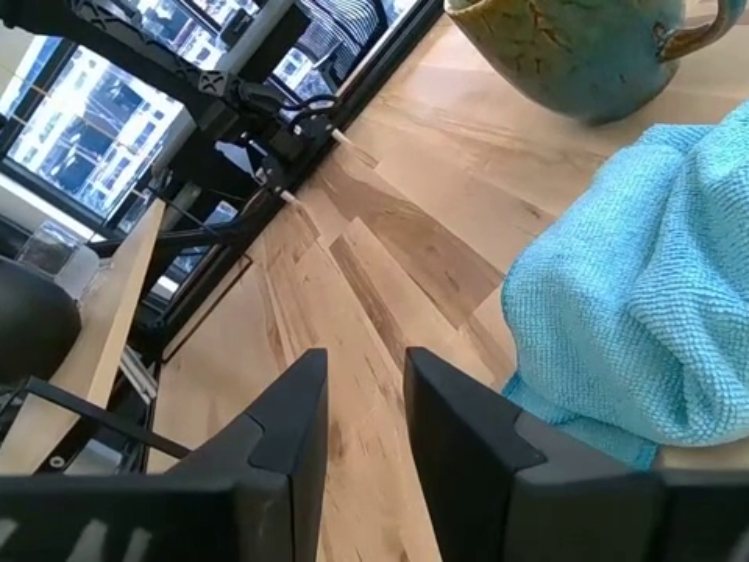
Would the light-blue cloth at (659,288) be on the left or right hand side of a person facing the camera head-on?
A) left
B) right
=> A) left
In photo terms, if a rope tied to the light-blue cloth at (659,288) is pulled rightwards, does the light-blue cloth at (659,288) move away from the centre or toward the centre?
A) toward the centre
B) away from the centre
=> B) away from the centre
